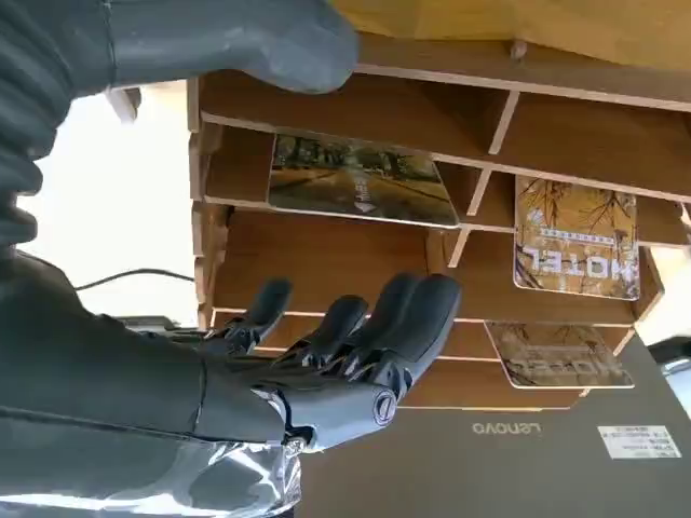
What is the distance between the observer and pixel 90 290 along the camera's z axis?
1.457ft

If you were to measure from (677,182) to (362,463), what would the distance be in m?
0.29

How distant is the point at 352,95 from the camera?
16.7 centimetres

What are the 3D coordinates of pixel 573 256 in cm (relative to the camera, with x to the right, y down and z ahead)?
(8.9, -0.1, 18.0)

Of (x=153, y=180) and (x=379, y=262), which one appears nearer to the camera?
(x=379, y=262)

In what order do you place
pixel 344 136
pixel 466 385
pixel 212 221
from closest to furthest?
pixel 344 136 < pixel 212 221 < pixel 466 385

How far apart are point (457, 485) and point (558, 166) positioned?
28.5 centimetres

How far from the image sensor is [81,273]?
16.06 inches

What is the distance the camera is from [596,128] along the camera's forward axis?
0.603 feet

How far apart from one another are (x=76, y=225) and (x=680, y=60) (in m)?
0.36

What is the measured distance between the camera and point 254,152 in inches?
7.18

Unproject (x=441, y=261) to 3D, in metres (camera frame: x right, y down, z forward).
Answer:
(0.042, 0.001, 0.202)

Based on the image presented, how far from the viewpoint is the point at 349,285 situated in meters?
0.21

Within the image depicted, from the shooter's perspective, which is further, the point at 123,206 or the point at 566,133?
the point at 123,206

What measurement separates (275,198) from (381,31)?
0.07m

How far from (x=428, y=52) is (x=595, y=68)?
59 millimetres

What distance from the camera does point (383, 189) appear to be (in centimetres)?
13.8

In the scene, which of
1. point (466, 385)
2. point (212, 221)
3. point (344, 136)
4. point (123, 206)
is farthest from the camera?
point (123, 206)

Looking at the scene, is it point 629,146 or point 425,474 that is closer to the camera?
point 629,146

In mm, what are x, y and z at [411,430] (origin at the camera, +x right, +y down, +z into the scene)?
(56, 145, 392)

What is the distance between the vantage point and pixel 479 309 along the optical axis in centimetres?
21.0

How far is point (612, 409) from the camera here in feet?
1.38

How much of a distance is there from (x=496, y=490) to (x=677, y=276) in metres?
0.26
